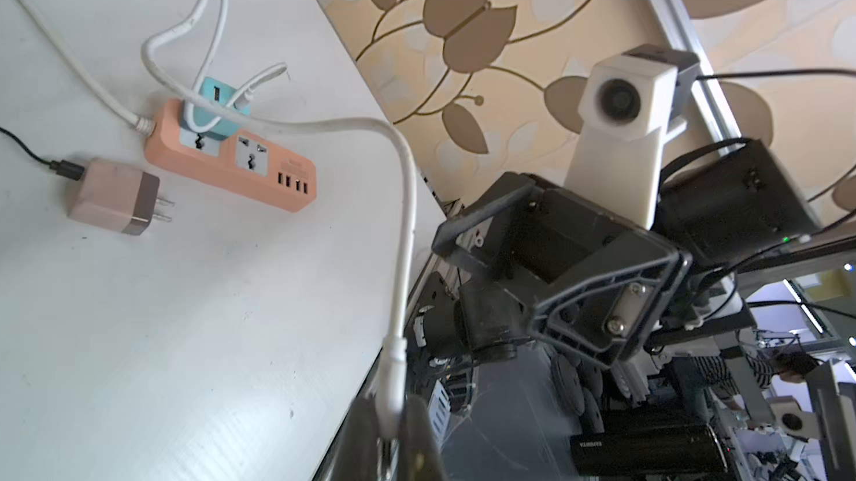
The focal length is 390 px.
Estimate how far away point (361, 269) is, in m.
0.471
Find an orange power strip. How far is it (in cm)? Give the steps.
Position in the image: (245, 164)
Endpoints: (155, 127), (314, 199)
Apparent size = √((314 − 155)² + (199 − 127)²) = 175 px
Physical size ≈ 15.3 cm
Depth = focal length × physical size ÷ apparent size = 390 × 15.3 ÷ 175 = 34.1 cm
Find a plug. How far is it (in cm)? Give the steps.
Position in the image: (114, 198)
Endpoints: (115, 230), (131, 166)
Apparent size = √((131 − 115)² + (230 − 166)²) = 66 px
Physical size ≈ 4.5 cm
Depth = focal length × physical size ÷ apparent size = 390 × 4.5 ÷ 66 = 26.6 cm
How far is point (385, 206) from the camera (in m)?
0.558
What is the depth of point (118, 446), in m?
0.242
